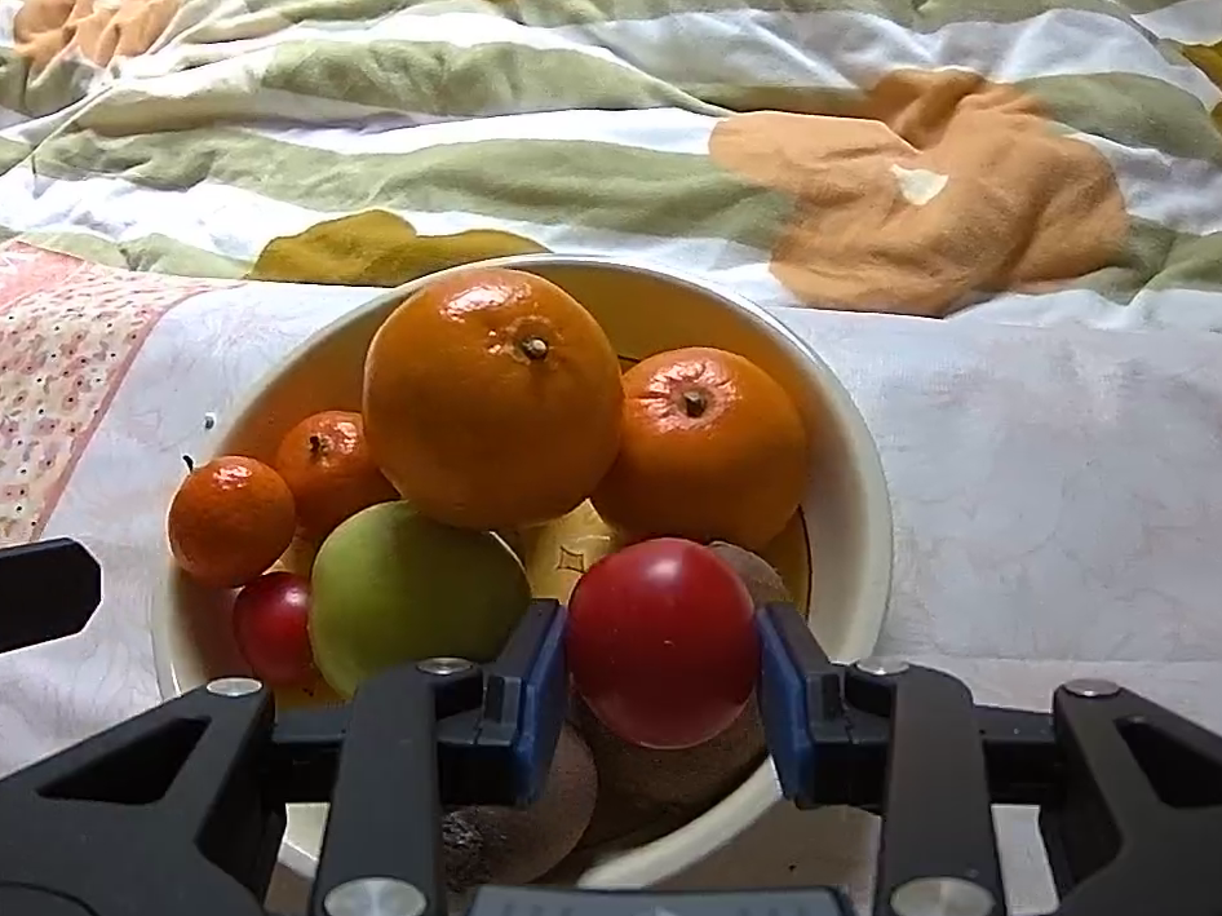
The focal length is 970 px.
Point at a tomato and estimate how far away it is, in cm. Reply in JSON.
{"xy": [658, 619], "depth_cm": 13.0}
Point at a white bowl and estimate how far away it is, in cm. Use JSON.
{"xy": [643, 310], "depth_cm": 29.4}
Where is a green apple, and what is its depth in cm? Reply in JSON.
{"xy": [399, 584], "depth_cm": 21.1}
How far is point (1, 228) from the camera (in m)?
0.772
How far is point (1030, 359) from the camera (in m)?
0.299
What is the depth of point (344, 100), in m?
0.763
